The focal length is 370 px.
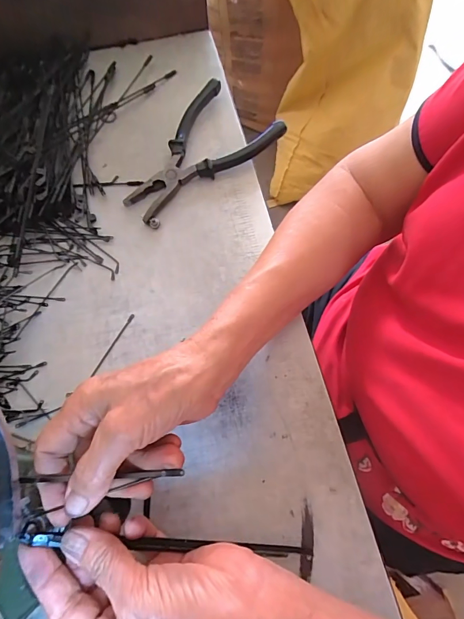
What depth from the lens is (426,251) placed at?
236mm

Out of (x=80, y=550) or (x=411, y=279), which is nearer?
(x=80, y=550)

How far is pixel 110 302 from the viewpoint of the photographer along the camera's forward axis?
13.34 inches

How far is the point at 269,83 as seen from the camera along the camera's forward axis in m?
1.17

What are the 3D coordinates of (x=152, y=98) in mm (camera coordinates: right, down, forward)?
(-91, -241, 418)

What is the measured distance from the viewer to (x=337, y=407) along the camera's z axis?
1.194 feet

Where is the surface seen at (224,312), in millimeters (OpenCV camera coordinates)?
(-5, 2, 247)

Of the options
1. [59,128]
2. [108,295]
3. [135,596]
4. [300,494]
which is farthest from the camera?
[59,128]

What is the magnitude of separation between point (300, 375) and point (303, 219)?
0.13m

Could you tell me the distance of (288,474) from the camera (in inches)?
11.26

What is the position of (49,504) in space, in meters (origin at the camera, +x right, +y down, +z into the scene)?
(-0.108, 0.115, 0.217)

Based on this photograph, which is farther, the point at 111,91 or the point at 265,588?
the point at 111,91

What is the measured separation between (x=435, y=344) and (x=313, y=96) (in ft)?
3.43

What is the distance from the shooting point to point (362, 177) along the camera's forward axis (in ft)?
0.95

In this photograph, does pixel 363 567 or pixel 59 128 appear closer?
pixel 363 567

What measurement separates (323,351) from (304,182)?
34.69 inches

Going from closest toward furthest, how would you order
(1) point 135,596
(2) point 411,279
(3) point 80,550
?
(1) point 135,596
(3) point 80,550
(2) point 411,279

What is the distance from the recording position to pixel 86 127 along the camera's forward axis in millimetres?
390

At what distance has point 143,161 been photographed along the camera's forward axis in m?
0.39

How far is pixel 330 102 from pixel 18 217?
2.909 feet

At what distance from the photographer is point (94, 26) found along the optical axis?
0.42 meters

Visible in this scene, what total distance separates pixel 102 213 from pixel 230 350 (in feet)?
0.72

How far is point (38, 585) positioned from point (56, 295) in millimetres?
223
